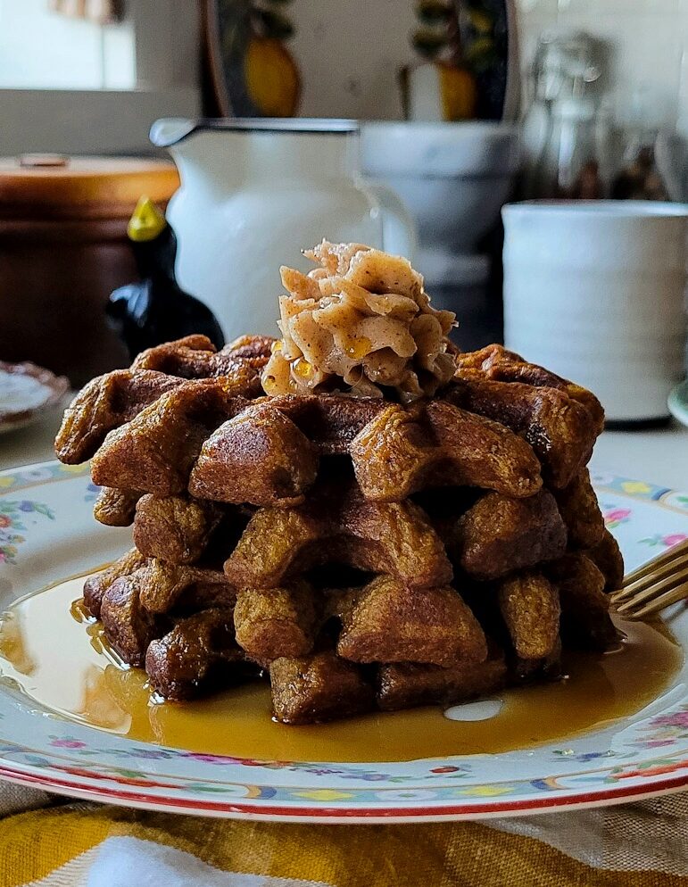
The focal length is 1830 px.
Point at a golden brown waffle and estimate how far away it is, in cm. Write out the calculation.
Pixel: (324, 426)
Edge pixels: (65, 426), (596, 431)
Size in the image = sqrt((596 - 65)**2 + (431 - 426)**2) = 531 px
Actual size ~ 14.8 cm
Depth = focal length * actual size / size in the image = 1830 * 14.8 / 531 = 51.0 cm
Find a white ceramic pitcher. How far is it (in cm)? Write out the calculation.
Pixel: (269, 207)
Edge pixels: (176, 230), (381, 186)
Size in the image = sqrt((381 - 176)**2 + (230 - 186)**2) = 210 px
Actual size ~ 9.3 cm
Depth = focal length * actual size / size in the image = 1830 * 9.3 / 210 = 81.0 cm
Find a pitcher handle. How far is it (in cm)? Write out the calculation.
Pixel: (394, 221)
Edge pixels: (378, 182), (411, 263)
Size in the image = sqrt((411 - 378)**2 + (263 - 182)**2) = 87 px
Actual size ~ 3.9 cm
Depth = focal length * actual size / size in the image = 1830 * 3.9 / 87 = 82.0 cm
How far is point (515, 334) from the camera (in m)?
0.802
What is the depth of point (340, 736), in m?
0.495
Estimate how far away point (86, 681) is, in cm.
52.1
